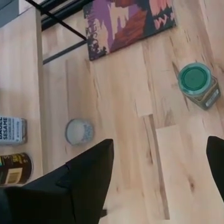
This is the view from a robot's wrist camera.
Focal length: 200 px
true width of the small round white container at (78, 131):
66 mm
